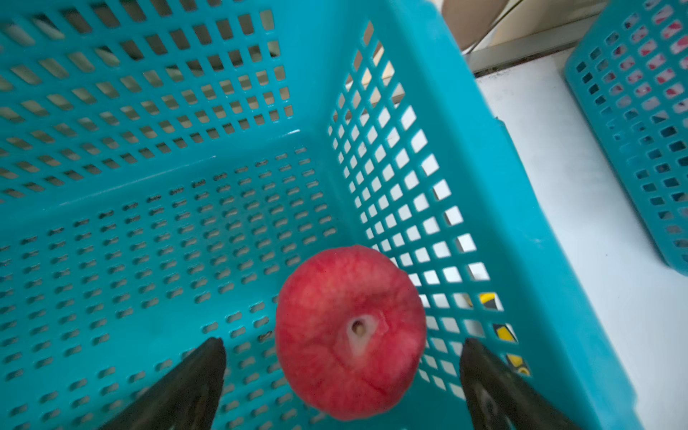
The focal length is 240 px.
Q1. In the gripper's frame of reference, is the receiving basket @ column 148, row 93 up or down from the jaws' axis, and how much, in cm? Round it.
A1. Up 8 centimetres.

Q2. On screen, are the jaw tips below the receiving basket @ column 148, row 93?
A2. Yes.

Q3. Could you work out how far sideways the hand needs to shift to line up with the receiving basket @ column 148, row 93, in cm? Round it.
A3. Left 10 centimetres.

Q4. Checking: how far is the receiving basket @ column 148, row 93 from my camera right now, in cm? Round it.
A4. Roughly 12 centimetres.

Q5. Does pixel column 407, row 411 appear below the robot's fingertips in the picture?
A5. Yes.

